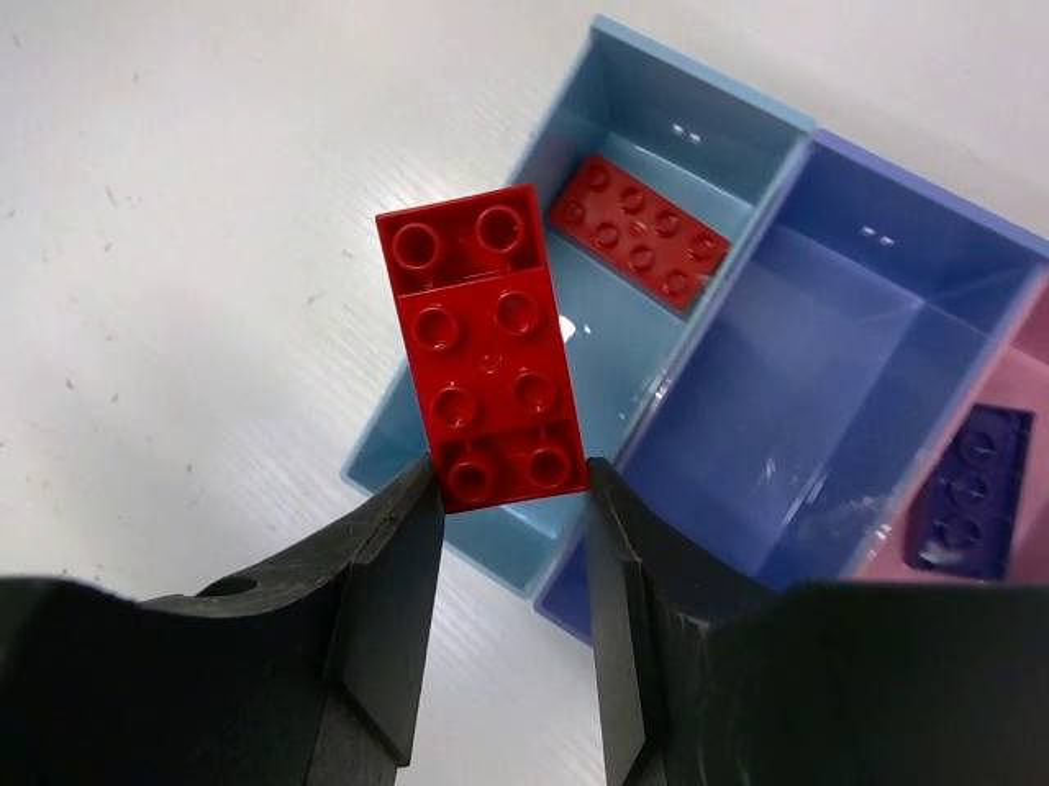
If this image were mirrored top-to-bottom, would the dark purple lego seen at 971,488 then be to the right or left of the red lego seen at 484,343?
right
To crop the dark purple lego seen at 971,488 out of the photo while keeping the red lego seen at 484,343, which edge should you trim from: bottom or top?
bottom
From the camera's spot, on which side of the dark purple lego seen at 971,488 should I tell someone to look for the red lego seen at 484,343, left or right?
left
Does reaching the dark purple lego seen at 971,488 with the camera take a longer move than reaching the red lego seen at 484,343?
yes
